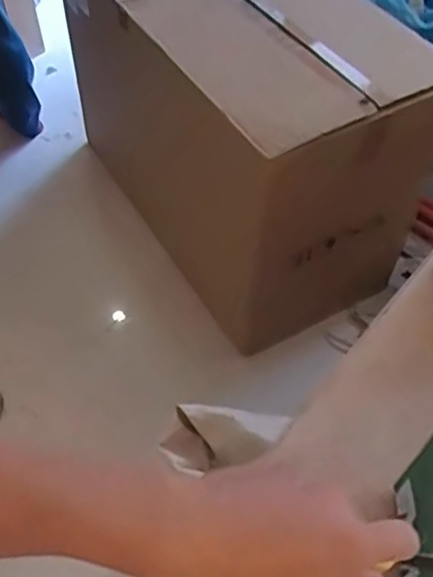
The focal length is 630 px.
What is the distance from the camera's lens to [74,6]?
151.3 cm

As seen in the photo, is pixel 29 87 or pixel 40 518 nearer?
pixel 40 518

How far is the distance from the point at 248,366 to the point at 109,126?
0.79m

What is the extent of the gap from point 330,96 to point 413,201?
367 mm

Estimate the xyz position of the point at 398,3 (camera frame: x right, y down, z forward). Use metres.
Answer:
(0.376, -0.593, 1.336)

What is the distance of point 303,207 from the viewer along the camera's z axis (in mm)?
1179

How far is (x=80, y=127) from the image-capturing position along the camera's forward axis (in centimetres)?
192.0

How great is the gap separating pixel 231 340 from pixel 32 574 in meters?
0.66

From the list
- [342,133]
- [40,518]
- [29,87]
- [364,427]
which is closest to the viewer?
[40,518]

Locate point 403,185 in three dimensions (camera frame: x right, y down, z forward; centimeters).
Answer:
(35.1, -19.5, 121.9)

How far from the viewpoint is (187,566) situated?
0.29 metres

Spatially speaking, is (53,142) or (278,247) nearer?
(278,247)

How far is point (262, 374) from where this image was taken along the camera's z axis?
5.088 feet

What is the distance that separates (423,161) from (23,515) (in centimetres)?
107.6

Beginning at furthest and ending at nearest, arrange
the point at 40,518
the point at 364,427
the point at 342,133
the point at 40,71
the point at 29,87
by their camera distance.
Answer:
1. the point at 40,71
2. the point at 29,87
3. the point at 342,133
4. the point at 364,427
5. the point at 40,518

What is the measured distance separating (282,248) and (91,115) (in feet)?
2.86

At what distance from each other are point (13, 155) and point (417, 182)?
3.984 ft

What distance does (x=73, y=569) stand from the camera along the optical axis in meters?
1.22

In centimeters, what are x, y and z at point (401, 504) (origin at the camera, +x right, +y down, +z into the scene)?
(15.5, 18.2, 54.6)

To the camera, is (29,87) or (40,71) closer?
(29,87)

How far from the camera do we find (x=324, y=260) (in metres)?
1.30

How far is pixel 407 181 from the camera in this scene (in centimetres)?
121.2

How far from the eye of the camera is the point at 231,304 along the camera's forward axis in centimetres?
142.8
